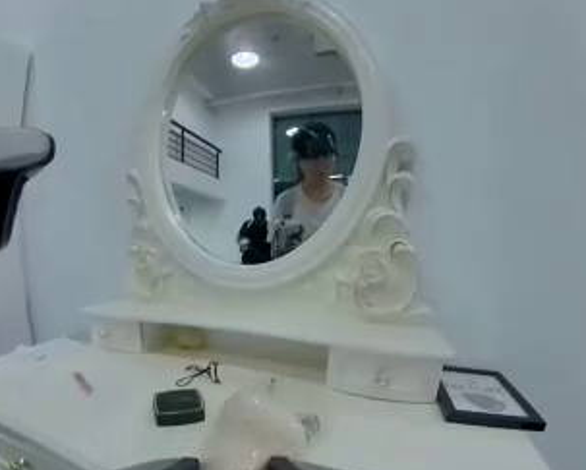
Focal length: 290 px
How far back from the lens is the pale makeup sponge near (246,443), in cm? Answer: 9.1
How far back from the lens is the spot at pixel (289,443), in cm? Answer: 9.7
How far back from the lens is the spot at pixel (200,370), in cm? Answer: 45.0
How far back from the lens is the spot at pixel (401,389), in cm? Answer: 38.4
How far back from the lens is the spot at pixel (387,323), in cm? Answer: 51.2
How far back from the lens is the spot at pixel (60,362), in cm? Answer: 42.9
